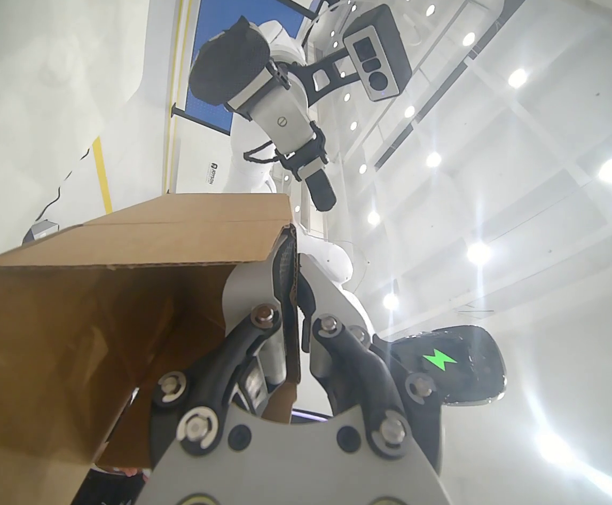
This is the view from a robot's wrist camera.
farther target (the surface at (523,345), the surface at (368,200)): surface at (368,200)
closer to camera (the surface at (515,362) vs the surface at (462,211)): surface at (515,362)
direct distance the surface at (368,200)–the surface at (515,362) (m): 4.1
